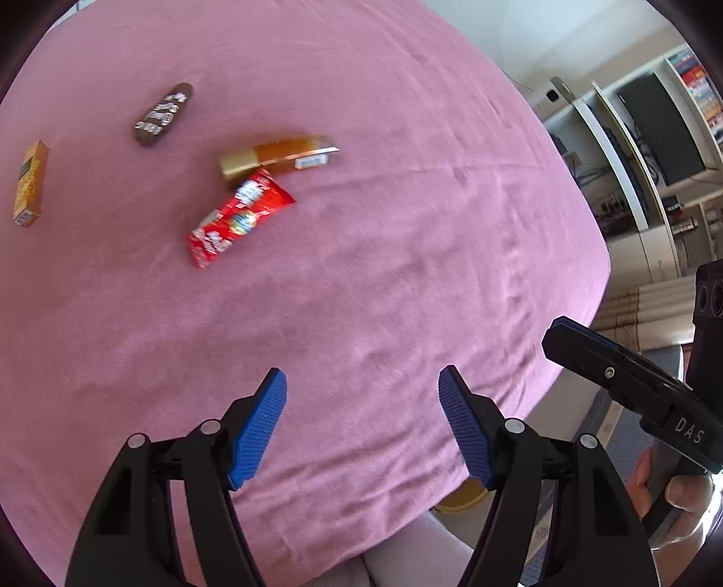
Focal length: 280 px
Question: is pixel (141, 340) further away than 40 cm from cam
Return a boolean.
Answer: False

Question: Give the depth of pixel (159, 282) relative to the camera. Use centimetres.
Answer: 20 cm.

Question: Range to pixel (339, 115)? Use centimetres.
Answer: Somewhere near 28 cm.

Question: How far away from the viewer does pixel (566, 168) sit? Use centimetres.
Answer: Roughly 51 cm.

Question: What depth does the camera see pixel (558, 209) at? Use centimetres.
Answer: Maybe 42 cm.

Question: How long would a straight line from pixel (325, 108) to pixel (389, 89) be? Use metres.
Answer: ~0.12 m

